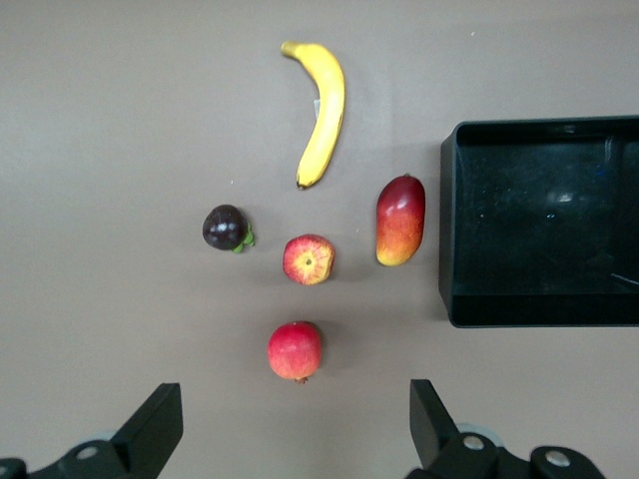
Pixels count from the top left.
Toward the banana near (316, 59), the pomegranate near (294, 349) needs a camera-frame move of 30 millimetres to the right, 370 millimetres up and 39 millimetres back.
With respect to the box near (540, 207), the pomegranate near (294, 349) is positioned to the left in the frame.
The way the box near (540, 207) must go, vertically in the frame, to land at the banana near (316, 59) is up.
